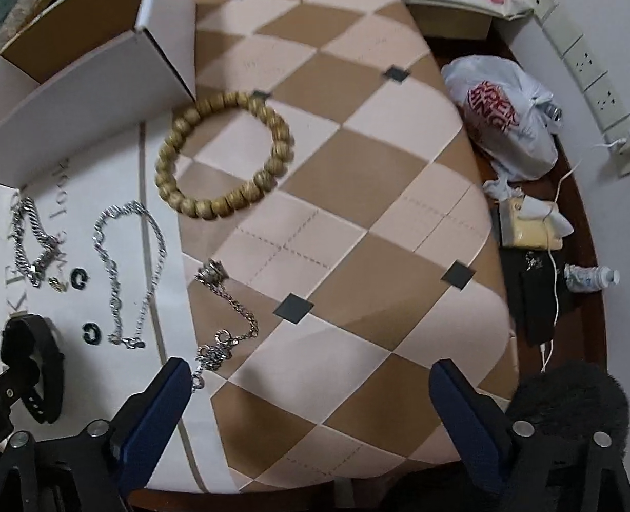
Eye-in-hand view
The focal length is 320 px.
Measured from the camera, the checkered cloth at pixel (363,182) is 15.6 cm away.
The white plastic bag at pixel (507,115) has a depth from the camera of 43.7 cm.
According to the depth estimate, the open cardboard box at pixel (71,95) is 11.7 cm from the camera.
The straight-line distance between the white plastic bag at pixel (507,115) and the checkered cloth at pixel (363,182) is 46.8 cm.
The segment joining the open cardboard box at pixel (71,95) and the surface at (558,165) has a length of 81.7 cm.
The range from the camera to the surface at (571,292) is 53.1 cm.
